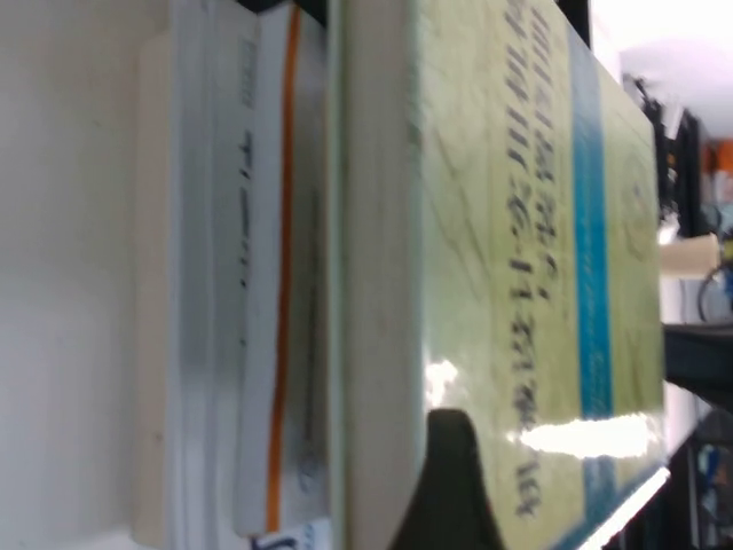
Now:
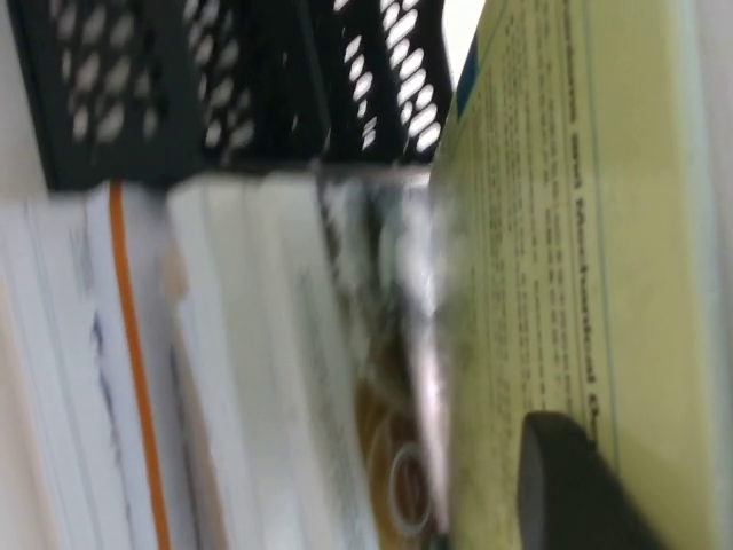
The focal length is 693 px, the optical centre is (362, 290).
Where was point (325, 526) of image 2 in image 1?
hidden
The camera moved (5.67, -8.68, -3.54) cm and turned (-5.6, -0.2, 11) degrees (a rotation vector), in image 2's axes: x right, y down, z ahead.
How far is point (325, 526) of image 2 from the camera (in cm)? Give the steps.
Match in image 1: hidden, so can't triangulate
Depth by eye: about 31.7 cm
